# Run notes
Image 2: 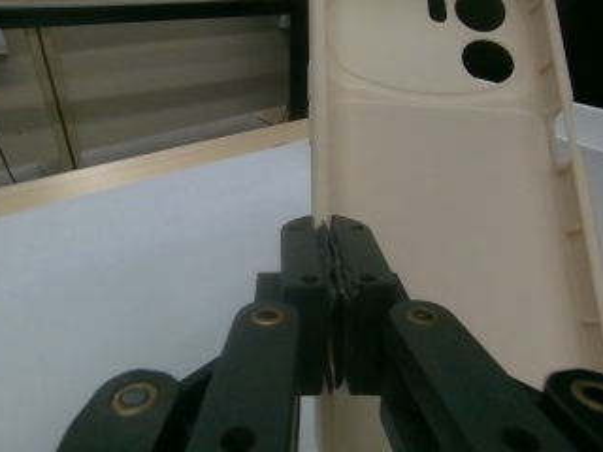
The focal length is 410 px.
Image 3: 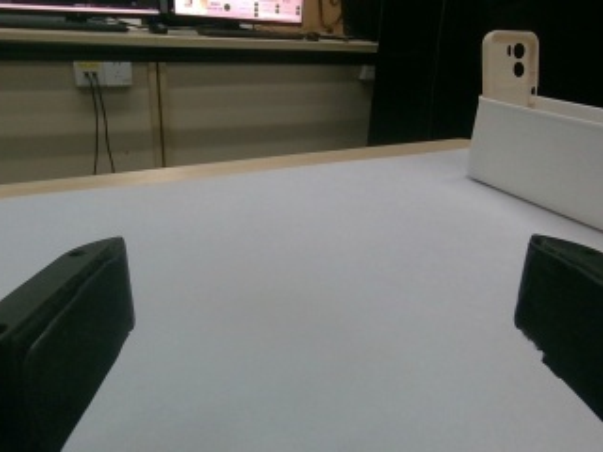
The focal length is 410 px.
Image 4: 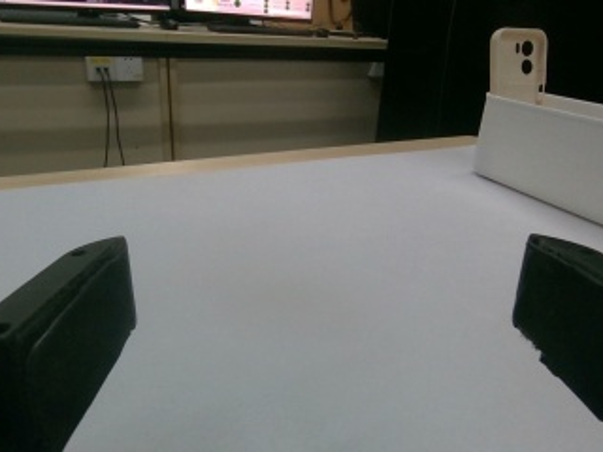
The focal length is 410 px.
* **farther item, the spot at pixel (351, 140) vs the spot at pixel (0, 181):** spot at pixel (351, 140)
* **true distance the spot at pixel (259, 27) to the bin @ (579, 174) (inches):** 60.0
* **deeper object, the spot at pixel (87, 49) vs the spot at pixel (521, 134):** spot at pixel (87, 49)
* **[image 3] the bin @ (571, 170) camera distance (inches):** 15.7
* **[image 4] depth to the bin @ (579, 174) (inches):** 15.9
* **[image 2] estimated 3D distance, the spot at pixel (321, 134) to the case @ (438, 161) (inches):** 1.5
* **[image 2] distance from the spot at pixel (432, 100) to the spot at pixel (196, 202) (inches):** 10.6
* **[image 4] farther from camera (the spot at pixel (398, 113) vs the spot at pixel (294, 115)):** spot at pixel (294, 115)
